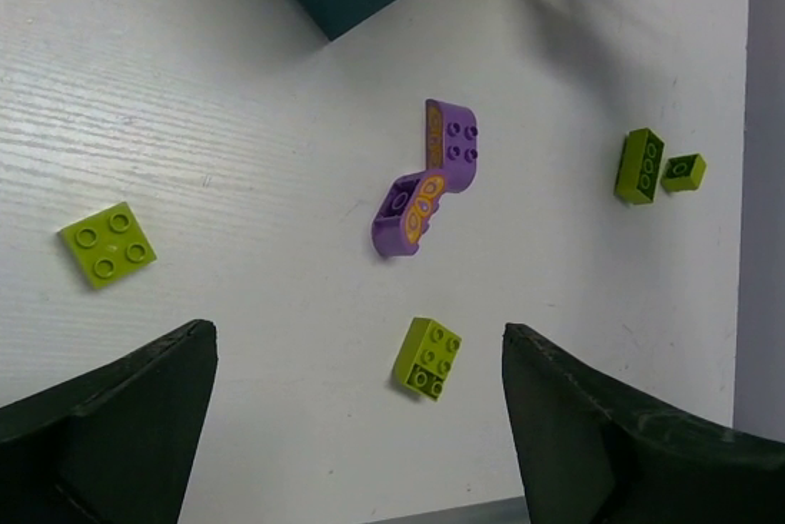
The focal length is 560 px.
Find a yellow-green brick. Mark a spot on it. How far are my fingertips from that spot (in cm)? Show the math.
Where the fingertips would meet: pixel (356, 335), depth ≈ 14.9 cm
Yellow-green brick: pixel (642, 152), depth ≈ 51.5 cm
Forward = object depth - fingertip depth = 51.5 - 14.9 = 36.6 cm
Right of the fingertips ≈ 25.1 cm
Down from the fingertips ≈ -12.7 cm
Distance = √(forward² + right² + down²) = √(36.6² + 25.1² + (-12.7)²) = 46.2 cm
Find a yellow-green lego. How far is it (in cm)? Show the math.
Location: (109, 245)
Opposite edges: (77, 261), (141, 229)
Apparent size = √((141 - 77)² + (261 - 229)²) = 72 px
Actual size ≈ 3.2 cm
Distance from the camera = focal length · actual size / apparent size = 560 · 3.2 / 72 = 24.9 cm
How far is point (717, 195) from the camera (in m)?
0.644
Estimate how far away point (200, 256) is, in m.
0.307
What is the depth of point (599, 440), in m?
0.083
